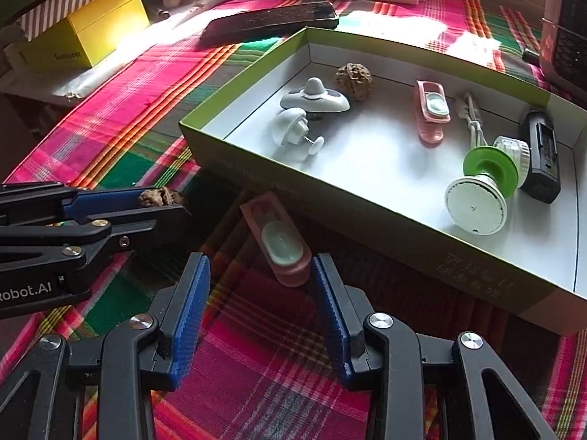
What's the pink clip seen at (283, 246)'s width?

1.7 centimeters.

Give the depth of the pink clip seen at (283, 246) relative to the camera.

12.8 centimeters.

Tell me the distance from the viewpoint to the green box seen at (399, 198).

15.4 centimeters.

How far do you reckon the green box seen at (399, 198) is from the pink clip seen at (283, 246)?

7.2 centimeters.

